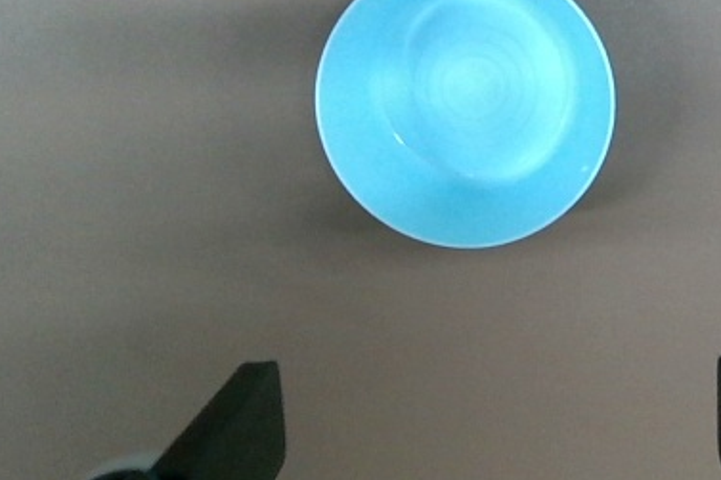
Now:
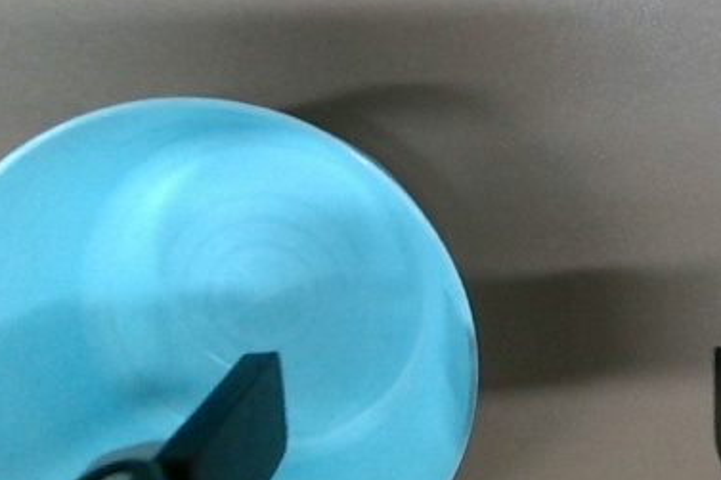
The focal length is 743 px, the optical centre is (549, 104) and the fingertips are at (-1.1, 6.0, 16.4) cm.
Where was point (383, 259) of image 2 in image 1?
[546, 62]
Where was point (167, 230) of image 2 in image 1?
[417, 48]
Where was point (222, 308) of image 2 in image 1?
[450, 95]
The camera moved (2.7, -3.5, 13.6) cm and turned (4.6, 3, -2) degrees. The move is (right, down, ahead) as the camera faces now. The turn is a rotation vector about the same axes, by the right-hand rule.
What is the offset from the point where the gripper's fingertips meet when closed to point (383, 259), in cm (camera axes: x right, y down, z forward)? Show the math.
Match in image 1: (546, 62)
Lens distortion: small
Corrected for the turn = (546, 62) rotated by (-4.6, -3, 2) degrees = (507, 121)
Parallax in y = 121 − 259 = -138 px
Pixels from centre = 121 − 104 = 17 px
Depth = (focal length × move down − pixels from centre × move ahead) ÷ parallax = (743 × (-3.5) − 17 × 13.6) ÷ (-138) = (-2600.5 − 231.2) ÷ (-138) = -2831.7 ÷ (-138) = 20.5 cm
Right of the camera = (x − centre x) × depth ÷ focal length = (383 − 549) × 20.5 ÷ 743 = -4.6 cm
Down from the camera = (y − centre y) × depth ÷ focal length = (259 − 104) × 20.5 ÷ 743 = 4.3 cm
From the fingertips = (right, down, depth) − fingertips = (-4.6, 4.3, 20.5) − (-1.1, 6.0, 16.4) = (-3.5, -1.7, 4.1) cm
Between the fingers? no
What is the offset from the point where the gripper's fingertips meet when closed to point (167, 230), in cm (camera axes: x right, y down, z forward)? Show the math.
Match in image 1: (417, 48)
Lens distortion: small
Corrected for the turn = (417, 48) rotated by (-4.6, -3, 2) degrees = (378, 102)
Parallax in x = 378 − 167 = 211 px
Pixels from centre = 378 − 549 = -171 px
Depth = (focal length × move right − pixels from centre × move ahead) ÷ parallax = (743 × 2.7 − (-171) × 13.6) ÷ 211 = (2006.1 − (-2325.6)) ÷ 211 = 4331.7 ÷ 211 = 20.5 cm
Right of the camera = (x − centre x) × depth ÷ focal length = (167 − 549) × 20.5 ÷ 743 = -10.5 cm
Down from the camera = (y − centre y) × depth ÷ focal length = (230 − 104) × 20.5 ÷ 743 = 3.5 cm
From the fingertips = (right, down, depth) − fingertips = (-10.5, 3.5, 20.5) − (-1.1, 6.0, 16.4) = (-9.4, -2.5, 4.1) cm
Between the fingers? no
